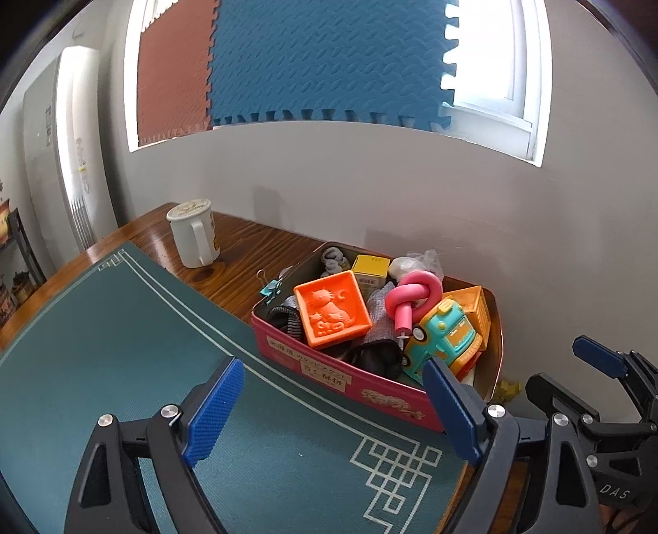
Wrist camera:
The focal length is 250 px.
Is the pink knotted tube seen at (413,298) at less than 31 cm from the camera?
Yes.
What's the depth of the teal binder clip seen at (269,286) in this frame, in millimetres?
Roughly 267 mm from the viewpoint.
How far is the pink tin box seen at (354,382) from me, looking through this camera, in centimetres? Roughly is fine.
Around 21 cm.
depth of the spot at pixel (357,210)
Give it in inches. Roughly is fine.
16 in from the camera.
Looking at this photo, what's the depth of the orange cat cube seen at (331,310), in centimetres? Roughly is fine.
It's about 21 cm away.
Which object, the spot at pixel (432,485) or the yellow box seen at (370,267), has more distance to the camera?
The yellow box seen at (370,267), by depth.
